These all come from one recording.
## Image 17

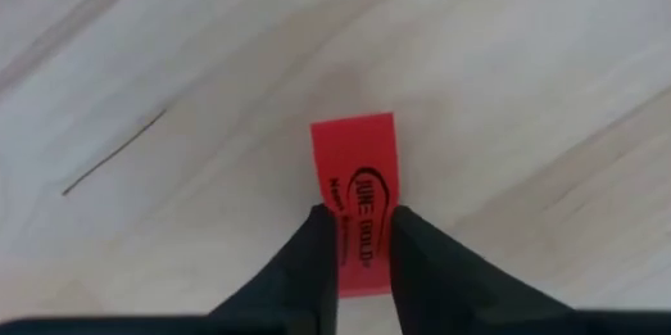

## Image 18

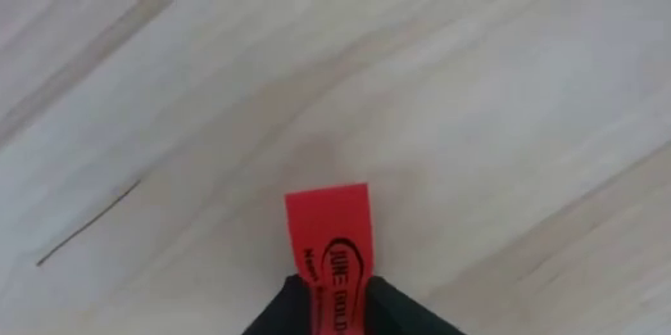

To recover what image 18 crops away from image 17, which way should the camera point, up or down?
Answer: down
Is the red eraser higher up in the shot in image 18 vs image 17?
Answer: no
